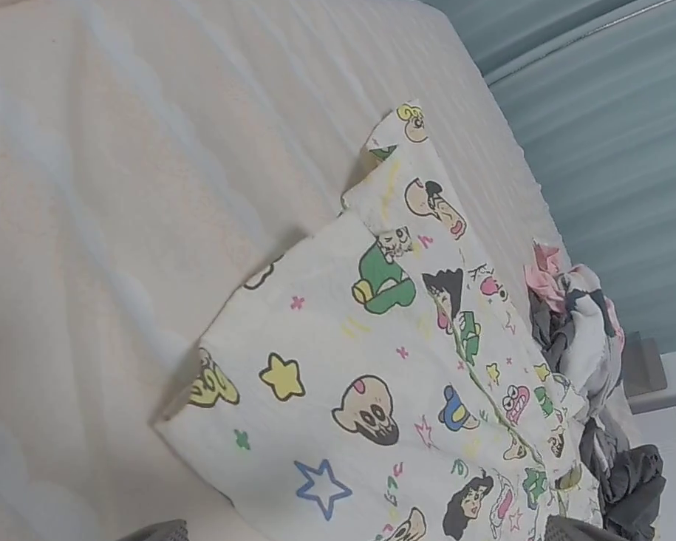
Give the depth of the spot at (371, 148) relative to the camera. I need it in inches.
13.0in

Tell which is farther away: the spot at (156, 393) or the spot at (497, 469).
The spot at (497, 469)

Now find how far the spot at (422, 384) is from the spot at (643, 476). I need it in inches.
30.4in

